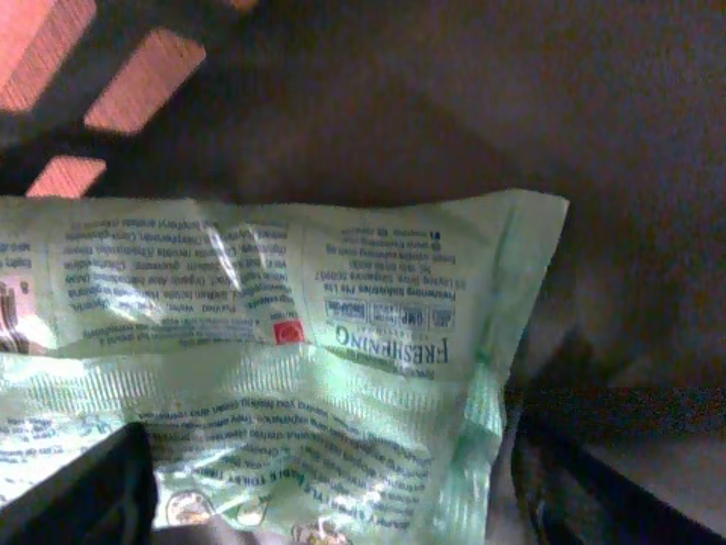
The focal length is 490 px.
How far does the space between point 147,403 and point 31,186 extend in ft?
0.175

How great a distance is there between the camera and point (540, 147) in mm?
87

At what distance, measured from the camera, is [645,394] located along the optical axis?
0.089 m

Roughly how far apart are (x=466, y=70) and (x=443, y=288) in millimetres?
40

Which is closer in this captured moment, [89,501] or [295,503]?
[89,501]

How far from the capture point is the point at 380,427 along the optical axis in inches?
3.40

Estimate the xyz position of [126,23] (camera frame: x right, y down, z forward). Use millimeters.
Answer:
(-38, -40, 77)

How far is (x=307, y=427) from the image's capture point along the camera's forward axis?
0.298 feet

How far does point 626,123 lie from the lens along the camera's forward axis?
8.2cm

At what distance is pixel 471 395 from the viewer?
88 millimetres

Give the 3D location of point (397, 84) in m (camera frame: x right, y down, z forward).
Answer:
(0.006, -0.036, 0.094)

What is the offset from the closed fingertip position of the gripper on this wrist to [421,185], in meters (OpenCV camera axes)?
(0.017, -0.051, 0.001)

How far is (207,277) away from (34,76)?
4.3cm

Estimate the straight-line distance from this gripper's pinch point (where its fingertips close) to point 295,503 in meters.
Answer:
0.012

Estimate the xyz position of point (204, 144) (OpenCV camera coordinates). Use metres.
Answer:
(-0.035, -0.028, 0.106)

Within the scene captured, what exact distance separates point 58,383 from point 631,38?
0.112 m

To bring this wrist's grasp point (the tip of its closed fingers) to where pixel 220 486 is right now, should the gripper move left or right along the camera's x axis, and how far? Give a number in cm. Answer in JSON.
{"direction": "left", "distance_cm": 2.2}

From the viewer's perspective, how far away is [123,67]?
0.085 meters

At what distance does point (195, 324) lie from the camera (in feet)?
0.282

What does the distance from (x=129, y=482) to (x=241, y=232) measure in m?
0.048

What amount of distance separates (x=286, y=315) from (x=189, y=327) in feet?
0.058

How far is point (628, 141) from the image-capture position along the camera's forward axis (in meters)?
0.082

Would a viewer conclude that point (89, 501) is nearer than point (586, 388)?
Yes
